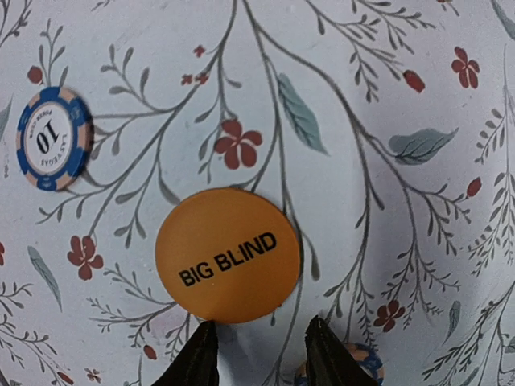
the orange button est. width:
48 mm.
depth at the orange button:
87 mm.
